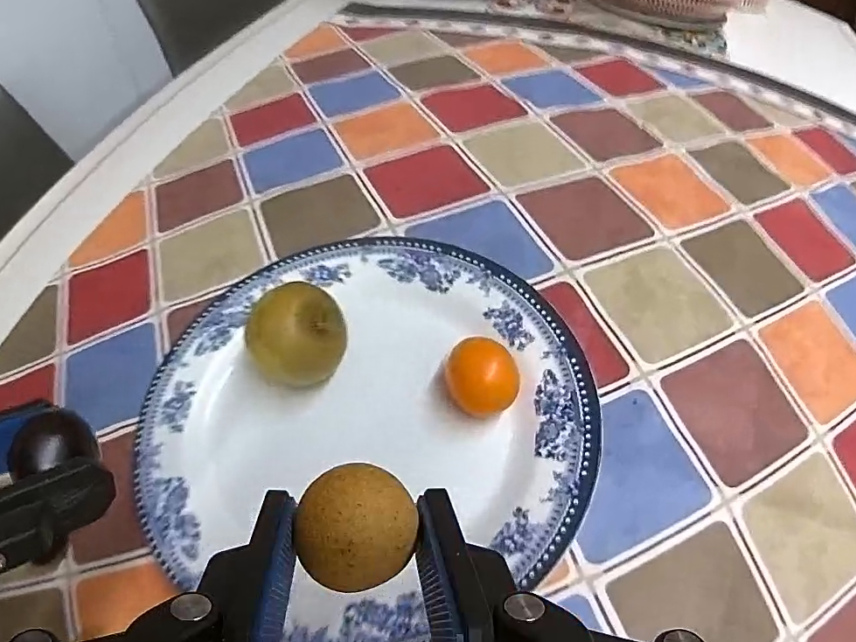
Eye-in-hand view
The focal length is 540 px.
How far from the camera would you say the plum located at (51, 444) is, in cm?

The depth is 12.9 cm.

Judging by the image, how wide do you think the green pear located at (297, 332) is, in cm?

Looks like 4.8 cm.

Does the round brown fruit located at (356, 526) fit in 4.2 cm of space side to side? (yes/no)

yes

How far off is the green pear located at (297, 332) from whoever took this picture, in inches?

9.4 in or so.

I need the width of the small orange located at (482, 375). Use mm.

About 33 mm, judging by the image.

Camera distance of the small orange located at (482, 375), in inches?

The depth is 8.9 in.

